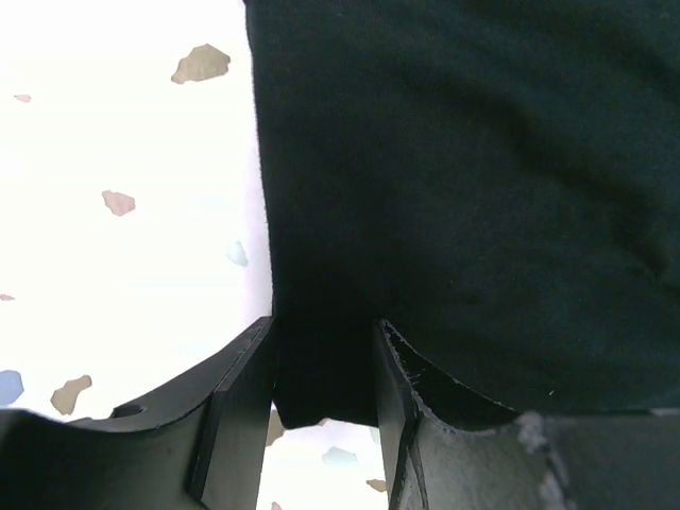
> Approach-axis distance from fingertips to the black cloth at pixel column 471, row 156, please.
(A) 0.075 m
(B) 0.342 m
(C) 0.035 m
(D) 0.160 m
C
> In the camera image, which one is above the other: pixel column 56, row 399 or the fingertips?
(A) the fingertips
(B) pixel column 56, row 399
A
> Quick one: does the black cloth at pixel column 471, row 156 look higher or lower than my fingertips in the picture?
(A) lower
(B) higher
B
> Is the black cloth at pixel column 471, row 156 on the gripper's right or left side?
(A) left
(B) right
B
